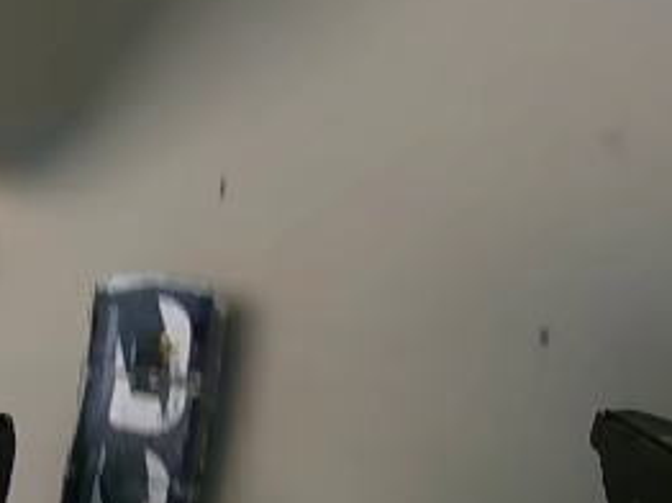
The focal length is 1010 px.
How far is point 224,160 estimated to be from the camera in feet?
0.485

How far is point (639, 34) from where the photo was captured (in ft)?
0.498

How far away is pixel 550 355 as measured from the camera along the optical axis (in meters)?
0.138

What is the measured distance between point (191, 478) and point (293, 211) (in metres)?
0.041

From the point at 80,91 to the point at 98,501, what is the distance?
63mm

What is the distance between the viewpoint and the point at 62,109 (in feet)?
0.498

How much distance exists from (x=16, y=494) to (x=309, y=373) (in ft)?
0.144

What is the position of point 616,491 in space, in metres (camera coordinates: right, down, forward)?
(0.032, 0.027, 0.115)

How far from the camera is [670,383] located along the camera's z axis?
0.137 m

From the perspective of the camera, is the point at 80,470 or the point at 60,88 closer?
the point at 80,470

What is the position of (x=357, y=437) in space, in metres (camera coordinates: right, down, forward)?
(0.003, 0.025, 0.135)

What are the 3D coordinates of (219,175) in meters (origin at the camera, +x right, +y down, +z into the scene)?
(-0.017, -0.011, 0.147)

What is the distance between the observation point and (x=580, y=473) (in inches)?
5.26

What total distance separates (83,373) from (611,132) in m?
0.080

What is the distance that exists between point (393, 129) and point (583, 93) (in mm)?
27

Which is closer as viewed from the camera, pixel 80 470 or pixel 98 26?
pixel 80 470

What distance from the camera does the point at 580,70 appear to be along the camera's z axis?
150 mm

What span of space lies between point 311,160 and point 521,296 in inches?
1.38

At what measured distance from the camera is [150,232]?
0.476ft

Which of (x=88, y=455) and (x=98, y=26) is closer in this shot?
(x=88, y=455)

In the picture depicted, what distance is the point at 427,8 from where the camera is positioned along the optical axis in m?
0.154
